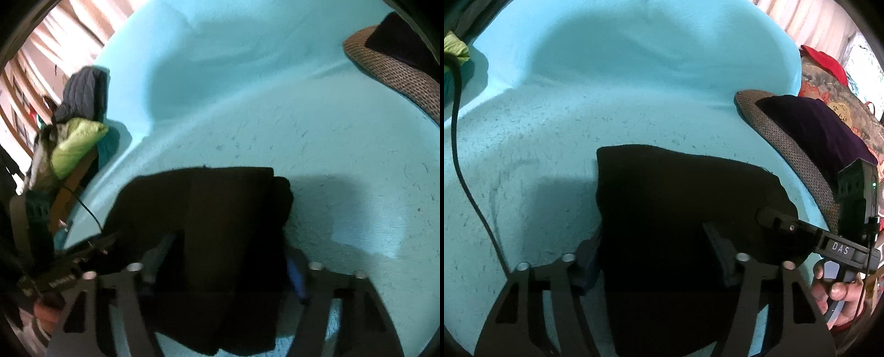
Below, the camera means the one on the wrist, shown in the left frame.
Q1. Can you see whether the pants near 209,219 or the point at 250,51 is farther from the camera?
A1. The point at 250,51.

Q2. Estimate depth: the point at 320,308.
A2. 48 millimeters.

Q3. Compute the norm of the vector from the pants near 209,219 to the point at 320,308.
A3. 80 millimeters.

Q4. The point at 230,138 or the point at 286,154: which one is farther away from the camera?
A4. The point at 230,138.

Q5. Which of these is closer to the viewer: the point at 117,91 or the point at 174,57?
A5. The point at 174,57.

